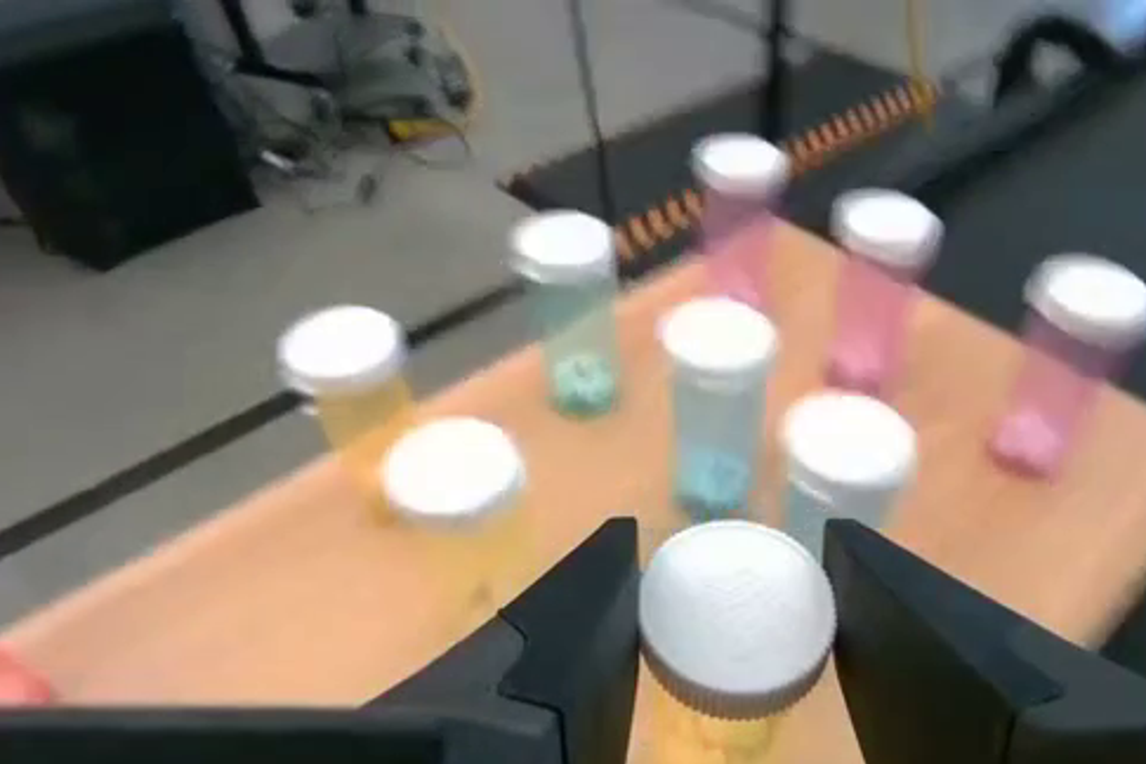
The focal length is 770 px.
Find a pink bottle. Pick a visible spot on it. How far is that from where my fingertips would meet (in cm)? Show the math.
Where the fingertips would meet: pixel (730, 566), depth ~ 11.0 cm
Pink bottle: pixel (1095, 310), depth ~ 18.8 cm
Ahead = object depth - fingertip depth = 18.8 - 11.0 = 7.8 cm
Right of the fingertips ~ 9.8 cm
Down from the fingertips ~ -4.9 cm
Total distance = sqrt(ahead**2 + right**2 + down**2) = sqrt(7.8**2 + 9.8**2 + (-4.9)**2) = 13.4 cm
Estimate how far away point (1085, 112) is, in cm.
50.7
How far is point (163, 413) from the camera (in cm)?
153.6
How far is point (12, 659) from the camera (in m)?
0.184
